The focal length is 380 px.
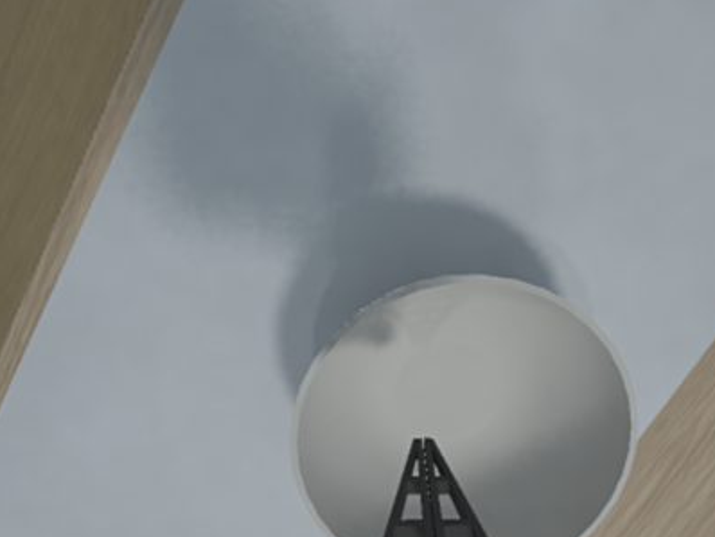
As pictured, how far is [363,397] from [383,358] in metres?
0.023

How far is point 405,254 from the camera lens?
19.3 centimetres

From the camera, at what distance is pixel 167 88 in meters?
0.188

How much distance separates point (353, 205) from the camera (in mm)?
191

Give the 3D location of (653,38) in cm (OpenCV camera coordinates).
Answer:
(14.1, -10.9, 16.6)

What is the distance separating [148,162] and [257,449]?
16.1 cm

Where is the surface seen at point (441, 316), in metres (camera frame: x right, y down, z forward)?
(0.044, 0.025, 0.190)

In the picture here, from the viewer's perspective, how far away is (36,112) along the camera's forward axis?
3.767 ft

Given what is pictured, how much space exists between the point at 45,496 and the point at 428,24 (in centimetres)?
32.4

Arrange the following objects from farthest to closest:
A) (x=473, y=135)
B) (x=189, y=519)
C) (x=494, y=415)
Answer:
1. (x=189, y=519)
2. (x=494, y=415)
3. (x=473, y=135)

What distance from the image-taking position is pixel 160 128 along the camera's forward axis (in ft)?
0.628

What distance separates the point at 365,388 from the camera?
200 millimetres

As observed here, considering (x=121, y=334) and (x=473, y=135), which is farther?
(x=121, y=334)

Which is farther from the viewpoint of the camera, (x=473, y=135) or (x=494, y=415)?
(x=494, y=415)

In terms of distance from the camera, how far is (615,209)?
0.181m

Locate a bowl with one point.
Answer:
[487, 410]

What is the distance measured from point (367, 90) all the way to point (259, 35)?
5.4 cm

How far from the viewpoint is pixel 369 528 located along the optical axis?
18.4cm
